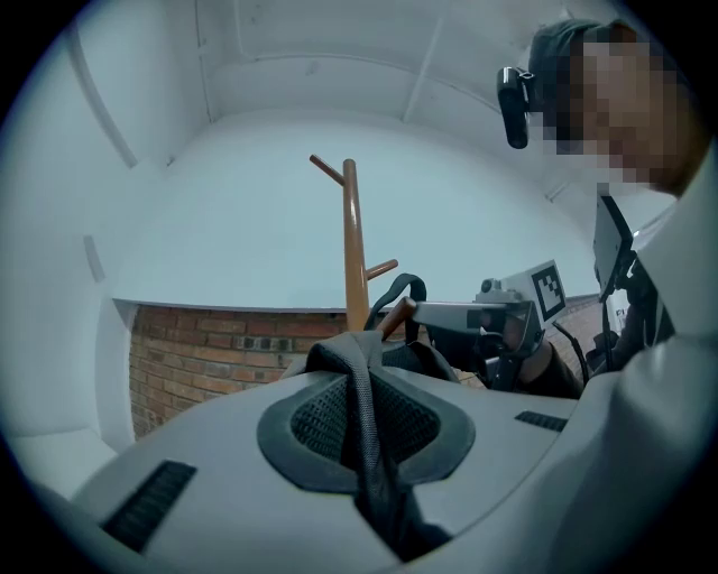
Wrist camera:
Pixel x=462, y=156 is less than 50 centimeters from camera, true?
=> nope
Give me the direct distance from pixel x=471, y=264 to pixel x=390, y=168.
=> about 65.3 centimeters
Estimate the true distance between pixel x=462, y=156 and pixel x=285, y=172.
=> about 139.7 centimeters
How far away does pixel x=285, y=172 sit from the point where this was shot?
=> about 68.8 centimeters
Less than 200 centimeters from the camera: is that where pixel x=390, y=168 is?
=> yep
Give me the direct distance from pixel x=310, y=332 to pixel x=325, y=183.
=> about 64.8 centimeters
How far is pixel x=325, y=183 from where the picture was taken?
=> about 69.5 centimeters
i need the depth for pixel x=237, y=164
=> about 67.1 centimeters
